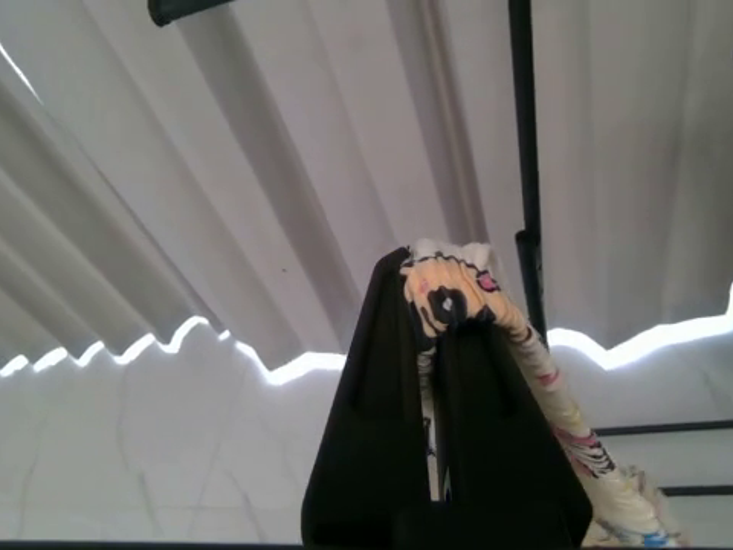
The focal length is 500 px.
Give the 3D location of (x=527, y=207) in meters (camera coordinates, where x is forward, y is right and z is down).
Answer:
(0.573, 0.186, -0.078)

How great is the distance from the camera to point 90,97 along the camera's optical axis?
1.022 meters

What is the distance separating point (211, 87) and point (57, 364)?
4.573ft

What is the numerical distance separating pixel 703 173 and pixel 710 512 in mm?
697

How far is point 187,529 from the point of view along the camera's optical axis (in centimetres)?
129.4

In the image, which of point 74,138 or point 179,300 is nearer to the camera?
point 74,138

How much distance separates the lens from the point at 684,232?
1.081 m

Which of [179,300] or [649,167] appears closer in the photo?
[649,167]

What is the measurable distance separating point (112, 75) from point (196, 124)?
0.177m

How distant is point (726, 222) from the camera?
41.76 inches

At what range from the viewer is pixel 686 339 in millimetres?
1243

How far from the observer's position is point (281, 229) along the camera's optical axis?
3.941ft

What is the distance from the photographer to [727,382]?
115.4cm

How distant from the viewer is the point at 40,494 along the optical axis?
1.491 metres

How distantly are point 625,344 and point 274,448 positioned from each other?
0.986m

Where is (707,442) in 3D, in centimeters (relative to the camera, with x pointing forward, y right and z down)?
(109.2, 76.5, 37.6)

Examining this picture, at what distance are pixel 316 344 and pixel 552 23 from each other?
1.047m

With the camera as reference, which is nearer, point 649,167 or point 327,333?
point 649,167

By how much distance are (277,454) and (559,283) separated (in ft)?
2.880

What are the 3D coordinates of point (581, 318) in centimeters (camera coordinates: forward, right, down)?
(128.0, 55.7, 11.4)

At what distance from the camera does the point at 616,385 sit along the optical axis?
122.6cm
